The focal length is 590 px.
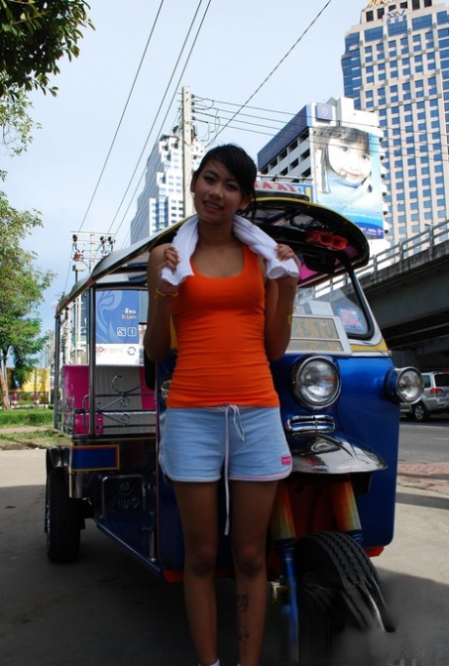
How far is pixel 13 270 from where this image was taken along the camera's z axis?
73.9 ft

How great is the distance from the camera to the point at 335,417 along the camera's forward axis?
265cm

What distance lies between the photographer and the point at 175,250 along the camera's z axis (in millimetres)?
1994

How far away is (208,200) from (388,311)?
22.2m

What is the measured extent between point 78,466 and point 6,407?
3394 centimetres

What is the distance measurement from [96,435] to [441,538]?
2894 mm

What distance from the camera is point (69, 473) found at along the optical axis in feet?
12.8

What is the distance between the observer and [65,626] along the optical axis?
10.3ft

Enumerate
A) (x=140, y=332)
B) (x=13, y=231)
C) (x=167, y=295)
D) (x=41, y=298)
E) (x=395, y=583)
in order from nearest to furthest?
(x=167, y=295), (x=395, y=583), (x=140, y=332), (x=13, y=231), (x=41, y=298)

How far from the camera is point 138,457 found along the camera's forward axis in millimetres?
4125

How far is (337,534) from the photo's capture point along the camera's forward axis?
2.16m

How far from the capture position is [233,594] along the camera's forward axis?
11.6 feet

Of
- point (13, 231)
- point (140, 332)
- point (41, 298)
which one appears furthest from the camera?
point (41, 298)

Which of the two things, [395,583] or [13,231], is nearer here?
[395,583]

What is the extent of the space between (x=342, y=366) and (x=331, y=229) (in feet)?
2.29

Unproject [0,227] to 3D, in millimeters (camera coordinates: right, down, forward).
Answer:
(-6875, -3250, 18094)

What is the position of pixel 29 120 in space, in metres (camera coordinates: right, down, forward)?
(-4.11, -4.48, 12.44)

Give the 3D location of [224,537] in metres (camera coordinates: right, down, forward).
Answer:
(0.00, 0.87, 2.52)

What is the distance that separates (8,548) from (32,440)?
12.6m

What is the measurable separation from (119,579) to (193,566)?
2.19 meters

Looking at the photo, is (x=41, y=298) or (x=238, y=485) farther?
(x=41, y=298)

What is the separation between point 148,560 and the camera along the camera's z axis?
107 inches

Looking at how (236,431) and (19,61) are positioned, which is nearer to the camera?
(236,431)
